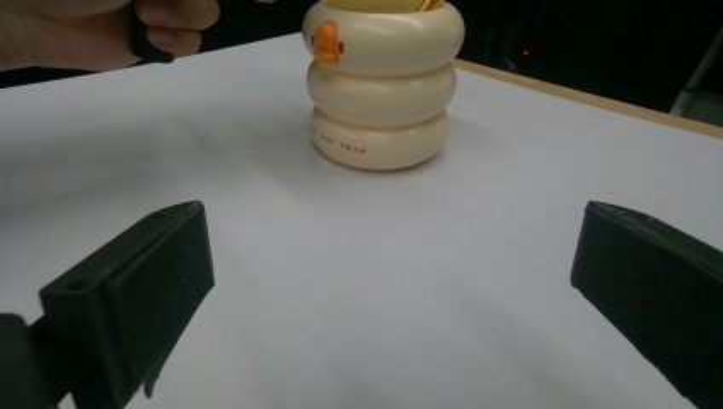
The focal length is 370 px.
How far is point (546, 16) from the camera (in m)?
1.616
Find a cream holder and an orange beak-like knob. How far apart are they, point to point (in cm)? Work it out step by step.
Cream holder: pixel (381, 84), depth ≈ 21.5 cm
Orange beak-like knob: pixel (324, 43), depth ≈ 20.5 cm
Gap across the image ≈ 3.8 cm
Depth gap = 21.5 − 20.5 = 1.0 cm
Total distance = √(gap across the image² + depth gap²) = √(3.8² + 1.0²) = 3.9 cm
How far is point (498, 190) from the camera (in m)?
0.240
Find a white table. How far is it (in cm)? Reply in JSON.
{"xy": [367, 288], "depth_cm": 17.5}
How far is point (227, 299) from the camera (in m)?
0.169
